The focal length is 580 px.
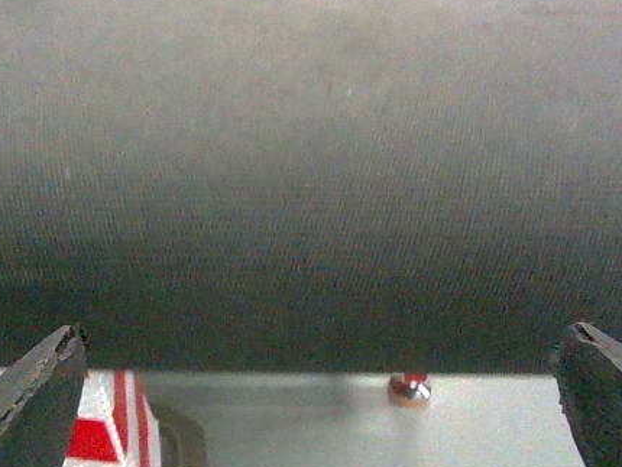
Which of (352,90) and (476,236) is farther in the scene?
(352,90)

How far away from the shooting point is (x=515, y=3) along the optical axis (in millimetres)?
365

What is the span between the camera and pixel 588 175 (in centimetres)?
19.2

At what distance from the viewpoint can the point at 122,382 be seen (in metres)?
0.714

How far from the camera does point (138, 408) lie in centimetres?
78.9

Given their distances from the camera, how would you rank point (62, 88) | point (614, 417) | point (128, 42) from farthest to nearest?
point (128, 42) > point (62, 88) > point (614, 417)

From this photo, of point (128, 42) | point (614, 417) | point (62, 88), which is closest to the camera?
point (614, 417)

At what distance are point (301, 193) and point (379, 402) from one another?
0.996 m

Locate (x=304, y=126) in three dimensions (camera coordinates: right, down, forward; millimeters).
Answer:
(-2, -37, 199)

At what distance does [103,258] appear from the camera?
0.551 ft

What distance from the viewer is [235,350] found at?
0.186m

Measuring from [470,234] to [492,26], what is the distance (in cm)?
18.0

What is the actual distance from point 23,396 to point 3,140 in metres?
0.135

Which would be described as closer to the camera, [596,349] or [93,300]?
[596,349]

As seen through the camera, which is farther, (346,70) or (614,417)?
(346,70)

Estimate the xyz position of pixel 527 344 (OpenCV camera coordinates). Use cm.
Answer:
(6.9, 3.6, 19.4)

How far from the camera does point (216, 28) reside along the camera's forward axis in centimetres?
29.4

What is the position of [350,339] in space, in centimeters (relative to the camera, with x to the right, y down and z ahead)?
(1.2, 3.3, 18.6)

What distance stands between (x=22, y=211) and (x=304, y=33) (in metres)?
0.177

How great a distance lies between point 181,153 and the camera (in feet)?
0.598

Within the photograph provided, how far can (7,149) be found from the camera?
179 millimetres

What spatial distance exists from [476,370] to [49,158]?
0.510 ft

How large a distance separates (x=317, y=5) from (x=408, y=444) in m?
0.871
